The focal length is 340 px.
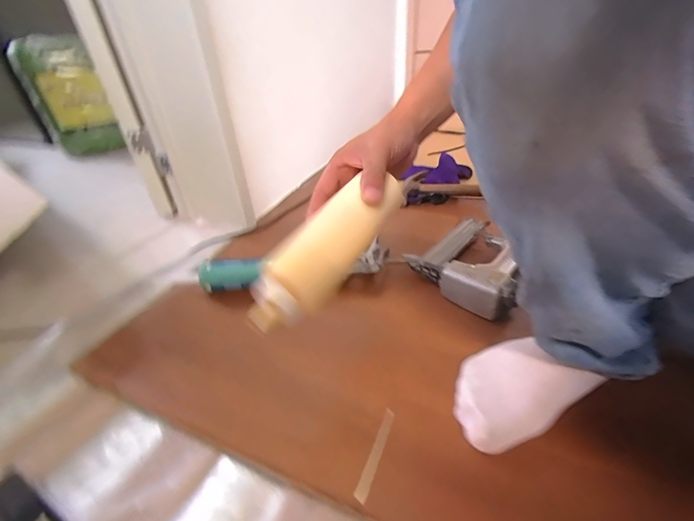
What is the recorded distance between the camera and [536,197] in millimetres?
178

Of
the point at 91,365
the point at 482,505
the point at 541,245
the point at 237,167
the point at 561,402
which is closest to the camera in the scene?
the point at 541,245

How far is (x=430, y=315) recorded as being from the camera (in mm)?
522

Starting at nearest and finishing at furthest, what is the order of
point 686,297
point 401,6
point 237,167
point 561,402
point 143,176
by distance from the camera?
point 686,297
point 561,402
point 237,167
point 143,176
point 401,6

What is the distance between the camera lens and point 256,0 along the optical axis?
2.500 ft

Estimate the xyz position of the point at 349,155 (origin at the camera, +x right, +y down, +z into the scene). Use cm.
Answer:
(0.3, -11.4, 36.6)

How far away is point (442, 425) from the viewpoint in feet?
1.259

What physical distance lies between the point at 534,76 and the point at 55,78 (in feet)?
5.007

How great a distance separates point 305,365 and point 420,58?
1.423 m

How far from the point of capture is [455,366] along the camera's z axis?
17.50 inches

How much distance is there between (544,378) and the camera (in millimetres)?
361

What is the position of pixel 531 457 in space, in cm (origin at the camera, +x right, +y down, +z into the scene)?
(18.6, 19.8, 34.0)

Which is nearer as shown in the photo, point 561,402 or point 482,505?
point 482,505

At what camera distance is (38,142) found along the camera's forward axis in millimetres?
1362

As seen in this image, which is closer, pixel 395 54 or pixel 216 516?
pixel 216 516

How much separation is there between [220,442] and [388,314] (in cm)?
28.3

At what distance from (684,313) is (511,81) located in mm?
266

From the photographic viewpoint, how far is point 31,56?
1058 millimetres

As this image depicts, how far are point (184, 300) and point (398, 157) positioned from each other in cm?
43.1

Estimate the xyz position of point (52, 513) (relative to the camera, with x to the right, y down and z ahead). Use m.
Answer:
(-0.292, 0.250, 0.334)

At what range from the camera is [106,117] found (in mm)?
1344

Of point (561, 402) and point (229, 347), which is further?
point (229, 347)

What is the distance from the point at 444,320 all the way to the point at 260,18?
804 millimetres
